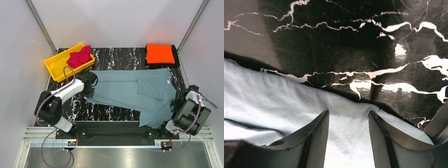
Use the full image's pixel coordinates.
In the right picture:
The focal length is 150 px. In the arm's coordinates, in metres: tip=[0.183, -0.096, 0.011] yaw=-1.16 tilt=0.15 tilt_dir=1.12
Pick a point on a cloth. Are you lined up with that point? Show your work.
Cloth: at (270, 97)
Going straight down, the gripper lands at: (348, 114)
Offset right in the image: about -0.070 m
Offset up in the image: about 0.021 m
Image right, in the arm's axes = (cos(yaw), sin(yaw)) = (cos(-1.16), sin(-1.16)) = (0.399, -0.917)
Image up, in the arm's axes = (-sin(yaw), cos(yaw)) = (0.917, 0.399)
Move = offset right * image right + offset up * image up = -0.070 * (0.399, -0.917) + 0.021 * (0.917, 0.399) = (-0.009, 0.073) m
Target = tip + move = (0.183, -0.096) + (-0.009, 0.073) = (0.174, -0.023) m
Distance to move = sqrt((-0.009)^2 + 0.073^2) = 0.074 m
Lined up (within 0.02 m)? 0.074 >= 0.02, so no
